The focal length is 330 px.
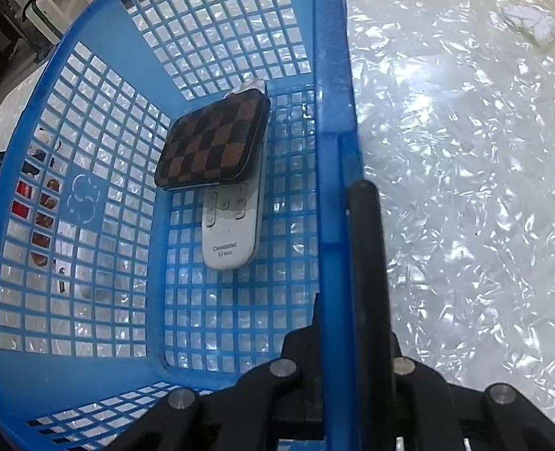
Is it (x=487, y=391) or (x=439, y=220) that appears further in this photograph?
(x=439, y=220)

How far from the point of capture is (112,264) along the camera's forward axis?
19.3 centimetres

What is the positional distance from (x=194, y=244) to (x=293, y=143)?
105 millimetres

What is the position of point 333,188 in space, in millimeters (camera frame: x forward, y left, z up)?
(71, -12, 8)

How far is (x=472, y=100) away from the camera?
0.211 metres

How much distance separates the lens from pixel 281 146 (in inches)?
9.41

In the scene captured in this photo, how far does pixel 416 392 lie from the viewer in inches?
2.54

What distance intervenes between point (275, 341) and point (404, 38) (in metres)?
0.273

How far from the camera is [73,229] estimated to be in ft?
0.556

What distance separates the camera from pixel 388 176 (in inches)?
8.48

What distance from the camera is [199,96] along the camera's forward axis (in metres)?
0.263

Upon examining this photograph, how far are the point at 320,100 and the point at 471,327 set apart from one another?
171 mm

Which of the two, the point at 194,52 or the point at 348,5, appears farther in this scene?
the point at 348,5

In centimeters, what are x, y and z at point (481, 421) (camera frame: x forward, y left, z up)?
(5.6, -4.6, -4.8)

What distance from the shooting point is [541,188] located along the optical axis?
17.6 centimetres

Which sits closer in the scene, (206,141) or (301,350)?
(301,350)

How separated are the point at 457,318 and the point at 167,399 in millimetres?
174

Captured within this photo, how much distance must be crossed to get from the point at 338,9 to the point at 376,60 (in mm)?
191

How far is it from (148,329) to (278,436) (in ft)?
0.609

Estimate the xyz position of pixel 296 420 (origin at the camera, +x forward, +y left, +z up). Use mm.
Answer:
(65, -3, -44)

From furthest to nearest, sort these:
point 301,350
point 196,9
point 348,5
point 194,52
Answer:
1. point 348,5
2. point 194,52
3. point 196,9
4. point 301,350

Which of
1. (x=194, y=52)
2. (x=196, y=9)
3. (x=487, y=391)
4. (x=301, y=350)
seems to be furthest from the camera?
(x=194, y=52)

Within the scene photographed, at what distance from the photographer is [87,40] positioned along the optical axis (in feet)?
0.543
